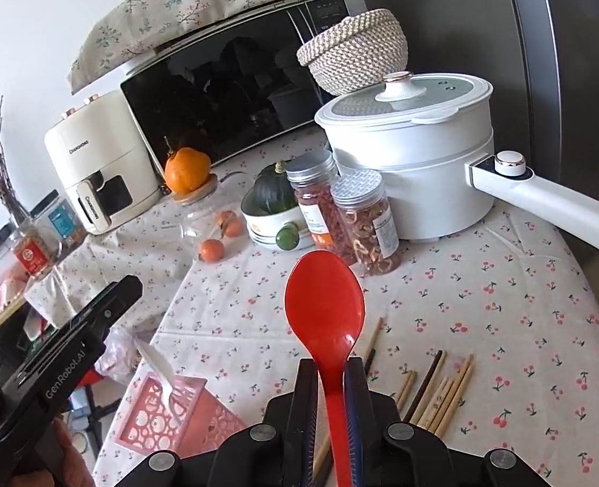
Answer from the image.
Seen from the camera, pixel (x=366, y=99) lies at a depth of 408 millimetres.
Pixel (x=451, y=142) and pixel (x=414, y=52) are 509 millimetres apart.
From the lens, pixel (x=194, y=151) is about 504 millimetres away.
